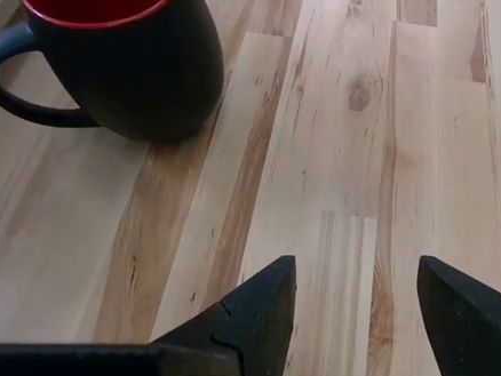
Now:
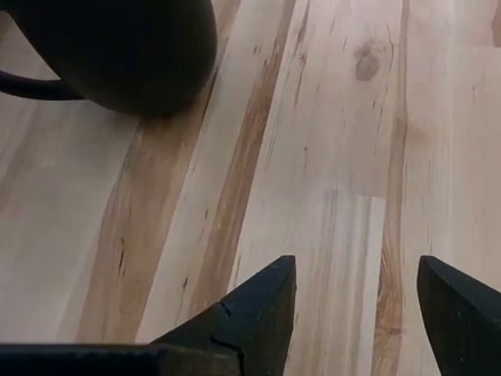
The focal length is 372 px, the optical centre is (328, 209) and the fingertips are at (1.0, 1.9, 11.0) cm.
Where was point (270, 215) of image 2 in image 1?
[271, 235]
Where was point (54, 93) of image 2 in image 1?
[73, 120]
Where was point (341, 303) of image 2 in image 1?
[337, 315]
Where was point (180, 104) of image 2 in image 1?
[187, 131]
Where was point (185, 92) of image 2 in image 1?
[192, 119]
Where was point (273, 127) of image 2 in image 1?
[274, 153]
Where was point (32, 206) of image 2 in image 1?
[48, 225]
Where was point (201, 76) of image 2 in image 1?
[207, 105]
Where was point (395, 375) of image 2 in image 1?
out of view
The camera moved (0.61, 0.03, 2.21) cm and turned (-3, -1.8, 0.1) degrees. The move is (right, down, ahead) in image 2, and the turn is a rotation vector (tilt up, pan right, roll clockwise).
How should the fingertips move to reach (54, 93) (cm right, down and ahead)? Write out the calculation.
Match in image 1: (73, 120)
Lens distortion: small
Corrected for the turn = (73, 120) rotated by (3, 1.8, -0.1) degrees = (86, 102)
Shift in x = 86 - 54 = 32 px
Pixels from centre = 86 - 328 = -242 px
Depth = (focal length * move right - pixels from centre * move ahead) / shift = (372 * 0.61 - (-242) * 2.21) / 32 = (226.92 - (-534.82)) / 32 = 761.74 / 32 = 23.8 cm
Right of the camera ~ -17.8 cm
Down from the camera ~ -7.5 cm
Offset = (right, down, depth) - fingertips = (-17.8, -7.5, 23.8) - (1.0, 1.9, 11.0) = (-18.8, -9.4, 12.8) cm
Is that point where the fingertips would close? no
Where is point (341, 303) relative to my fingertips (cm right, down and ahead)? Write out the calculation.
Match in image 1: (337, 315)
Lens distortion: small
Corrected for the turn = (337, 315) rotated by (3, 1.8, -0.1) degrees = (349, 294)
Shift in y = 294 - 303 = -9 px, too small to triangulate
Estimated depth ~ 21.8 cm
Right of the camera = (x - centre x) * depth / focal length = (341 - 328) * 21.8 / 372 = 0.8 cm
Down from the camera = (y - centre y) * depth / focal length = (303 - 209) * 21.8 / 372 = 5.5 cm
Offset = (right, down, depth) - fingertips = (0.8, 5.5, 21.8) - (1.0, 1.9, 11.0) = (-0.2, 3.6, 10.8) cm
Is that point where the fingertips would close? no
